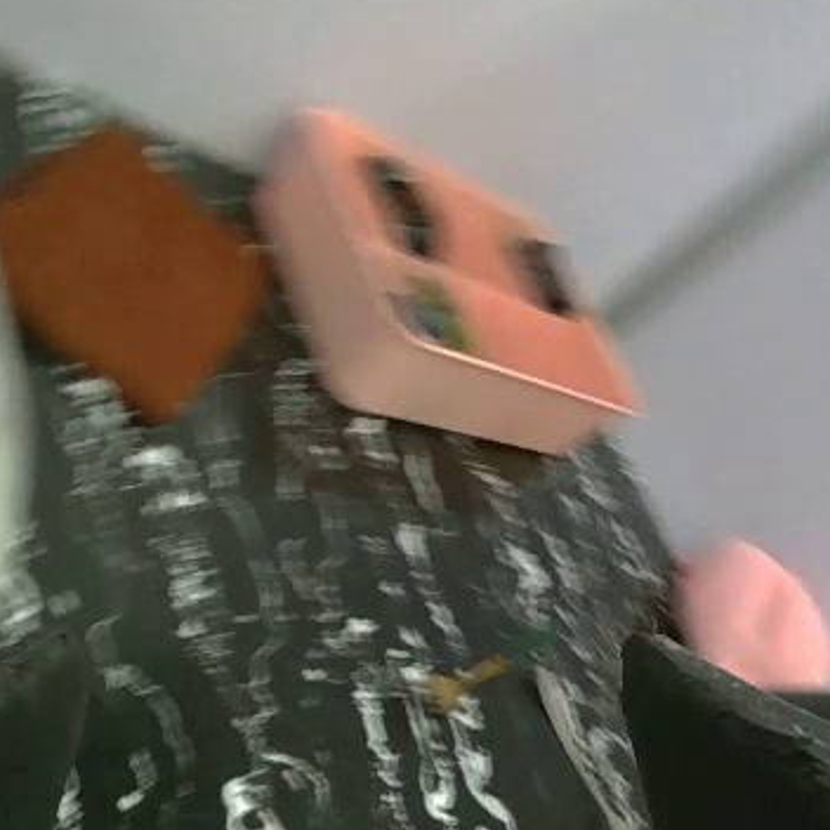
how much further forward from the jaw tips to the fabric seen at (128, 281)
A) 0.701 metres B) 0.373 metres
B
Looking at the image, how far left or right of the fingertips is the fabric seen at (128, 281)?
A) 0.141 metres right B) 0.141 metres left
B
